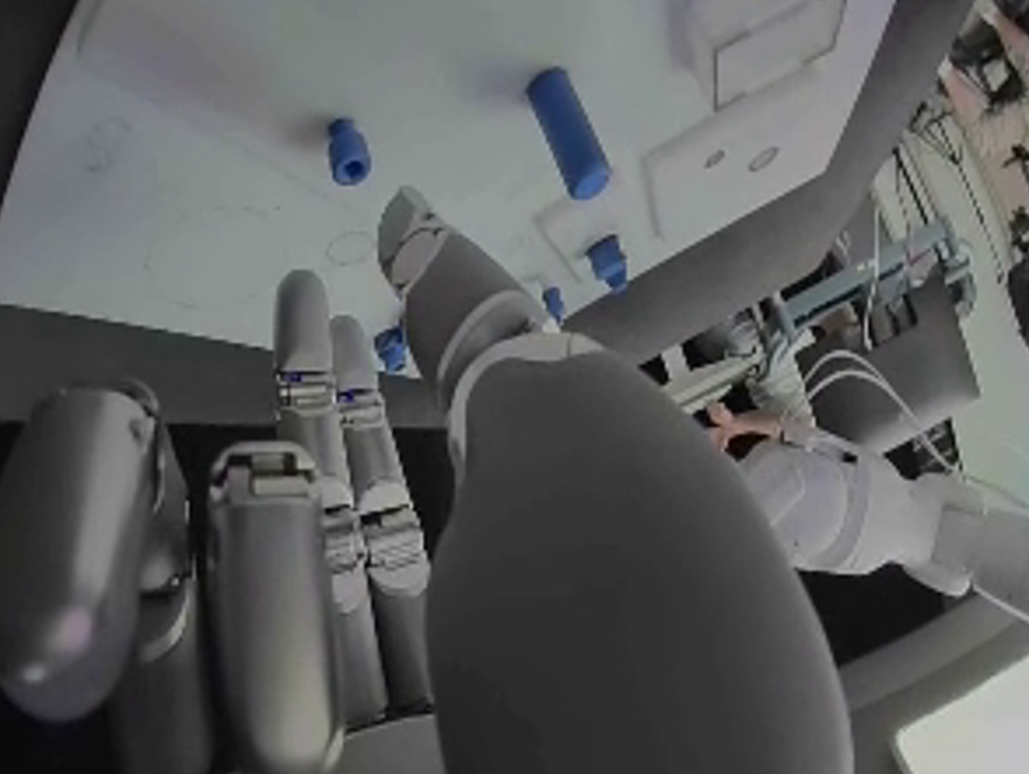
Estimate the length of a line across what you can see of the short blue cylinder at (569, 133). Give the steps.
Physical size ≈ 4.0 cm
Edge pixels: (546, 76), (593, 192)
Size in the image = √((593 - 546)² + (192 - 76)²) = 125 px
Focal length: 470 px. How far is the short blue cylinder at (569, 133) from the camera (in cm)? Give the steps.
Depth = focal length × physical size / size in the image = 470 × 4.0 / 125 = 15.0 cm
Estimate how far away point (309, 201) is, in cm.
17.8
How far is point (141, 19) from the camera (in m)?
0.087
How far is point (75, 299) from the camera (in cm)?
15.7
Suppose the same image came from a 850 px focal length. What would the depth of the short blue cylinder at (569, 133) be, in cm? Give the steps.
Depth = focal length × physical size / size in the image = 850 × 4.0 / 125 = 27.2 cm
